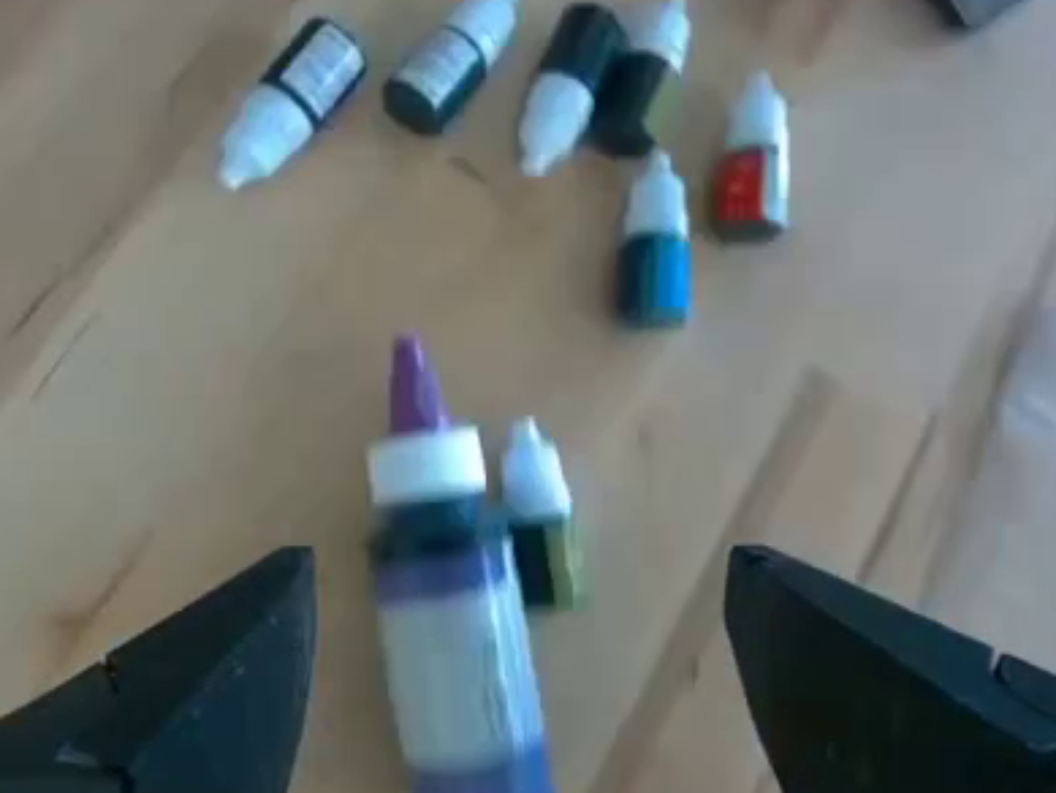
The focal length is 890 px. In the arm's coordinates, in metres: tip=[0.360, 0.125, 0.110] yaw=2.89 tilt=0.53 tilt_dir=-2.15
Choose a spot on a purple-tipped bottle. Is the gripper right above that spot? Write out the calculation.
Purple-tipped bottle: at (451, 625)
Where the gripper would land: (433, 586)
Offset right in the image ~ 0.004 m
Offset up in the image ~ -0.008 m
Image right, in the arm's axes = (cos(yaw), sin(yaw)) = (cos(2.89), sin(2.89)) = (-0.969, 0.249)
Image up, in the arm's axes = (-sin(yaw), cos(yaw)) = (-0.249, -0.969)
Move = offset right * image right + offset up * image up = 0.004 * (-0.969, 0.249) + (-0.008) * (-0.249, -0.969) = (-0.002, 0.009) m
New position = tip + move = (0.360, 0.125) + (-0.002, 0.009) = (0.358, 0.134) m
Length of the move = sqrt((-0.002)**2 + 0.009**2) = 0.009 m
Lined up (within 0.02 m)? 0.009 < 0.02, so yes
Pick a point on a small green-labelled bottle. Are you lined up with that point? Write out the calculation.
Small green-labelled bottle: at (538, 520)
Where the gripper would land: (433, 586)
Offset right in the image ~ 0.030 m
Offset up in the image ~ 0.017 m
Image right, in the arm's axes = (cos(yaw), sin(yaw)) = (cos(2.89), sin(2.89)) = (-0.969, 0.249)
Image up, in the arm's axes = (-sin(yaw), cos(yaw)) = (-0.249, -0.969)
Move = offset right * image right + offset up * image up = 0.030 * (-0.969, 0.249) + 0.017 * (-0.249, -0.969) = (-0.033, -0.009) m
New position = tip + move = (0.360, 0.125) + (-0.033, -0.009) = (0.327, 0.116) m
Length of the move = sqrt((-0.033)**2 + (-0.009)**2) = 0.034 m
Lined up (within 0.02 m)? 0.034 >= 0.02, so no
